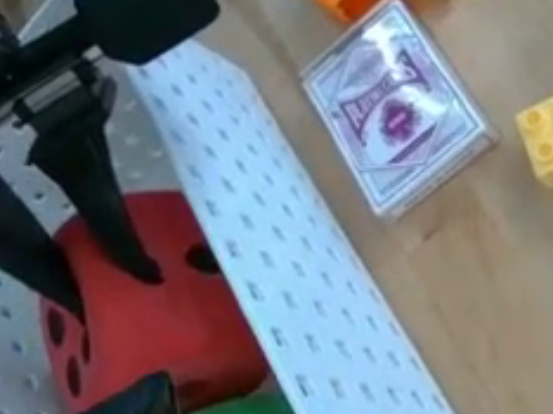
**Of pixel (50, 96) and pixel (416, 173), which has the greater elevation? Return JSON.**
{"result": "pixel (50, 96)"}

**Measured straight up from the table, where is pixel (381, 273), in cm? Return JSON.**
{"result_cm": 0.0}

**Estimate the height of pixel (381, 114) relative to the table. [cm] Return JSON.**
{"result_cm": 1.9}

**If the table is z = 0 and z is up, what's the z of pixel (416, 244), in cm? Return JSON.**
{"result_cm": 0.0}

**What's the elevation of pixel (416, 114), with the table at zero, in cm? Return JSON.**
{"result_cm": 1.8}

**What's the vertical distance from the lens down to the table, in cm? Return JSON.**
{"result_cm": 32.0}

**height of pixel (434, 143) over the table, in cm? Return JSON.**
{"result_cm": 1.9}

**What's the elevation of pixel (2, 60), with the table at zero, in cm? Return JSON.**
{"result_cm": 18.5}

